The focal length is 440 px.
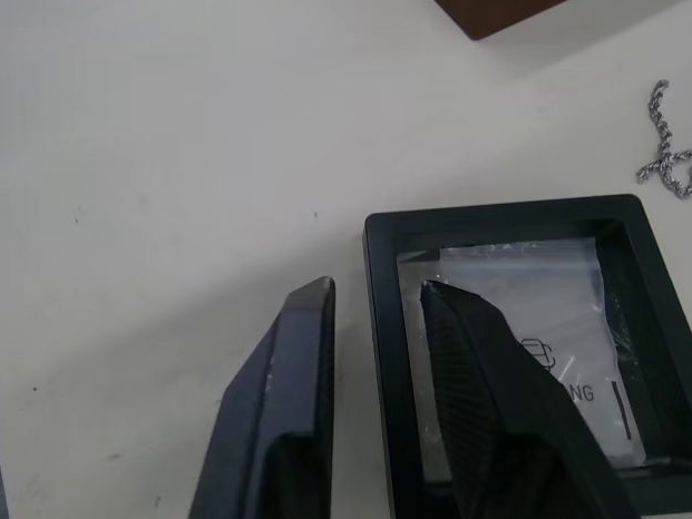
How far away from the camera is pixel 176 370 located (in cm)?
10.9

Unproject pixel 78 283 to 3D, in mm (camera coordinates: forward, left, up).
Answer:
(118, 73, -7)

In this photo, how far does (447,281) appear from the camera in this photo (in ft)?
0.362

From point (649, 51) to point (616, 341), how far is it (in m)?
0.106

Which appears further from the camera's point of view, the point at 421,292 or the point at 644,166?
the point at 644,166

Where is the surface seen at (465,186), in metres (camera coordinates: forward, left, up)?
(0.126, -0.034, 0.021)

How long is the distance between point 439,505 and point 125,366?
8.1cm

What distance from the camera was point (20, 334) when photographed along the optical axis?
0.370 feet

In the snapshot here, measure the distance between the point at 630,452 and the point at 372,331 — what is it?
0.062 meters

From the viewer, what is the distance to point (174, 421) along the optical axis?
0.104 metres

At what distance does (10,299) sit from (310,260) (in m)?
0.082

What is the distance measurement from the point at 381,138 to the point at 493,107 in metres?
0.038

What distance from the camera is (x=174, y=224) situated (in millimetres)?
124

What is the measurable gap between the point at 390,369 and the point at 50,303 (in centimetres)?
9.3

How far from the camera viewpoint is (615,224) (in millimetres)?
105

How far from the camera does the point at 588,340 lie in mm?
105

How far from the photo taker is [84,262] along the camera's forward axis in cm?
12.0

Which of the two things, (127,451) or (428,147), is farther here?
(428,147)

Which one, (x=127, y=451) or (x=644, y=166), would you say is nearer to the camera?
(x=127, y=451)

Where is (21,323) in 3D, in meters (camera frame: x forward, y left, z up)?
(0.114, 0.086, -0.017)

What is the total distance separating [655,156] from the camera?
0.130m
